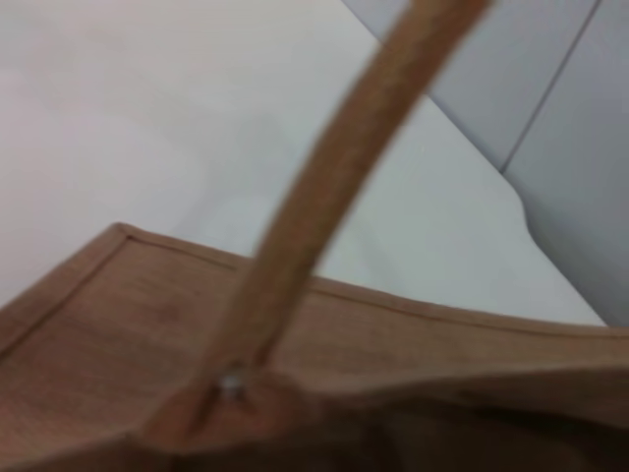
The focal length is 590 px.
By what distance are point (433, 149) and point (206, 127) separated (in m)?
0.183

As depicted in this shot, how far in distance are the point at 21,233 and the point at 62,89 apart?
0.143 meters

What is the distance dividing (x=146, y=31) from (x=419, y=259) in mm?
307

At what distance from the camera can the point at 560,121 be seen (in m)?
0.435

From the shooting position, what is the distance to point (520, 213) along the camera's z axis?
1.481 feet

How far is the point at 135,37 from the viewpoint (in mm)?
496

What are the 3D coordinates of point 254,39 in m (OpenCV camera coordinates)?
(-0.061, -0.179, 0.541)

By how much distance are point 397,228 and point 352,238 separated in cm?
3.7

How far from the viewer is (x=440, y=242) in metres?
0.406

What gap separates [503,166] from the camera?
491mm

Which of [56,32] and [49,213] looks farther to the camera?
[56,32]

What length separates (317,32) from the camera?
580 mm

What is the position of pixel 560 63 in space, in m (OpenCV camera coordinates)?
(0.170, -0.124, 0.427)

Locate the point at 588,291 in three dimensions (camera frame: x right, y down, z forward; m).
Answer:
(0.196, 0.040, 0.441)

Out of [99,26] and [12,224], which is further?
[99,26]

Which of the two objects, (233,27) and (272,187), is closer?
(272,187)

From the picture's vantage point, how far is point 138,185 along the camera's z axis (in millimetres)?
370

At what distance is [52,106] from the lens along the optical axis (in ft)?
1.334

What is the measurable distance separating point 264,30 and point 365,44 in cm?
9.9

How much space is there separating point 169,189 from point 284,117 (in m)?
0.128

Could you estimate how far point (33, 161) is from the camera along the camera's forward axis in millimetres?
364
